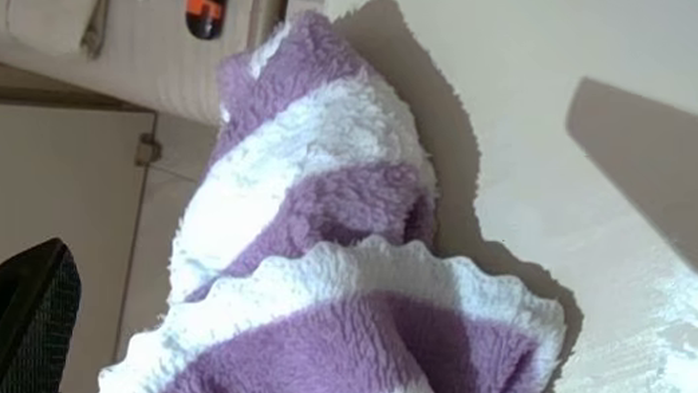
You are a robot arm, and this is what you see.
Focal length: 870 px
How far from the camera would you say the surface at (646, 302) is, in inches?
Looking through the camera, the surface at (646, 302) is about 8.6 in away.
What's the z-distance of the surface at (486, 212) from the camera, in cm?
The distance from the camera to the surface at (486, 212) is 24.5 cm.
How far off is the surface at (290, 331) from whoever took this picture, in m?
The surface at (290, 331) sits 0.212 m from the camera.
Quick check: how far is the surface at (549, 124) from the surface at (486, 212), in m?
The surface at (549, 124) and the surface at (486, 212) are 0.029 m apart.
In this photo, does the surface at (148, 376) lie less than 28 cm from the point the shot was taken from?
Yes
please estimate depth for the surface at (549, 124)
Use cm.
The surface at (549, 124) has a depth from the camera of 23.5 cm.
